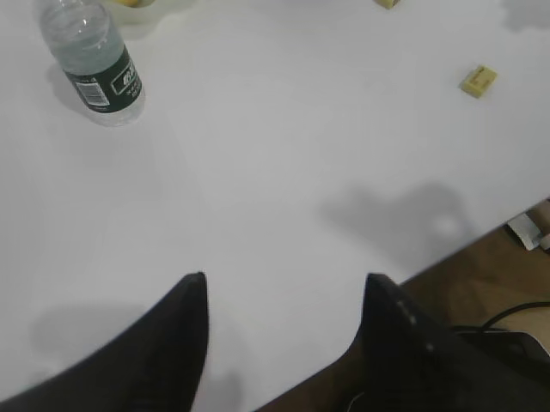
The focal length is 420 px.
Query: From this view, does the small yellow eraser at (482, 77) appear wider than 0.45 inches?
Result: Yes.
Query: The bottle at (81, 34) is the destination. Which way should the small yellow eraser at (482, 77) be pushed: left or right?
Result: Left.
